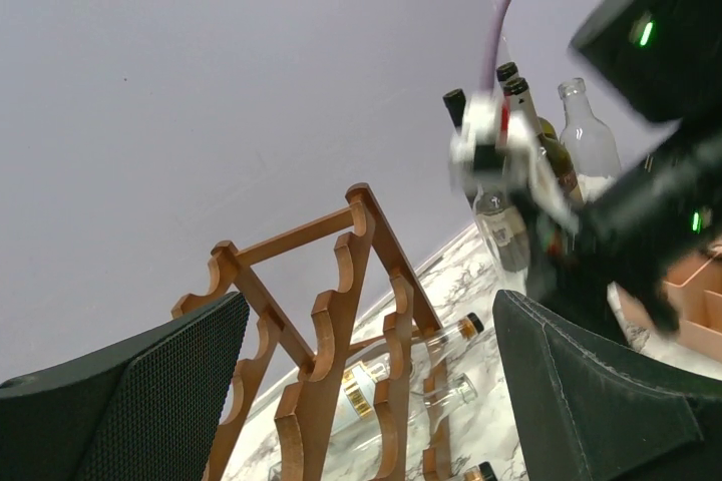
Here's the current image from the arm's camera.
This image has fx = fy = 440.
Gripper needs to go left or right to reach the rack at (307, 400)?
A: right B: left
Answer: B
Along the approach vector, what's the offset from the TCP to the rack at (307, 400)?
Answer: 0.019 meters.
